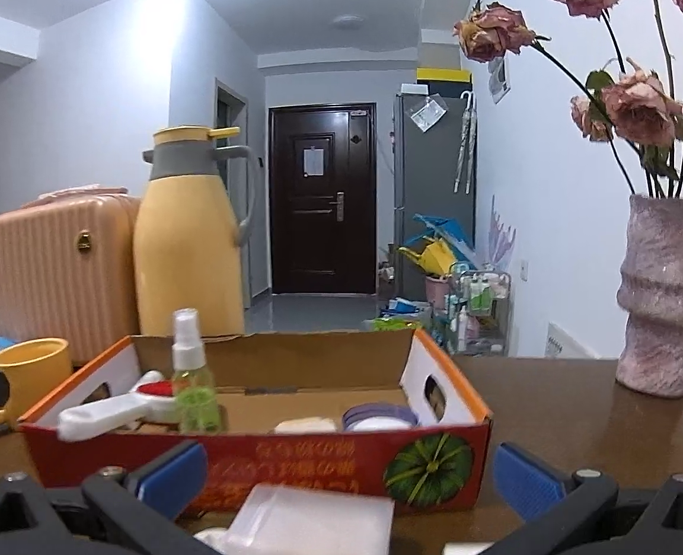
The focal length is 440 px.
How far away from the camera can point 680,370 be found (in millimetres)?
414

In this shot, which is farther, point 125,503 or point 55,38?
point 55,38

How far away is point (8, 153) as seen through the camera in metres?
2.776

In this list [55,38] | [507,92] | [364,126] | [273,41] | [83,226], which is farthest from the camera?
[364,126]

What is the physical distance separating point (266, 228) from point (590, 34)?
163.07 inches

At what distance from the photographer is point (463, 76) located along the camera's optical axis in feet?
9.615

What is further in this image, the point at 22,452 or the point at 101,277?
the point at 101,277

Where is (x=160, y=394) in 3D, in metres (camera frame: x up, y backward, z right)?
(-0.090, -0.327, -0.147)

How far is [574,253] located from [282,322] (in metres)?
2.947

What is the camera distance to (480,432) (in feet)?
0.834

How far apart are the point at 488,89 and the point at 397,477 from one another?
8.711 ft

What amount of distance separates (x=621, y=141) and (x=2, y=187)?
400.4cm

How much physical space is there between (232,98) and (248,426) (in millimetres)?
3966

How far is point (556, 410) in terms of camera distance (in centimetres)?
41.8

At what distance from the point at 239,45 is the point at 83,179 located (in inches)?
81.61

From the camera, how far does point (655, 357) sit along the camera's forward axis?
0.430 metres

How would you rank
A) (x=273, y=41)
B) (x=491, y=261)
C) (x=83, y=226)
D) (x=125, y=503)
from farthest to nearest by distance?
(x=273, y=41) > (x=491, y=261) > (x=83, y=226) > (x=125, y=503)

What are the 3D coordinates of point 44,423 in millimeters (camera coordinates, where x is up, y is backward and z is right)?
(-102, -266, -228)

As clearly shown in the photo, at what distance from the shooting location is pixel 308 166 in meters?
4.751

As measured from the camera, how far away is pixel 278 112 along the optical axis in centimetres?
471.3

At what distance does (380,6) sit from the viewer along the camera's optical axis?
10.690ft

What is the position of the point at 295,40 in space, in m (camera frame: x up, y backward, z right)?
(2.431, -4.021, -0.469)

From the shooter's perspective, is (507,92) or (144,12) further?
(144,12)
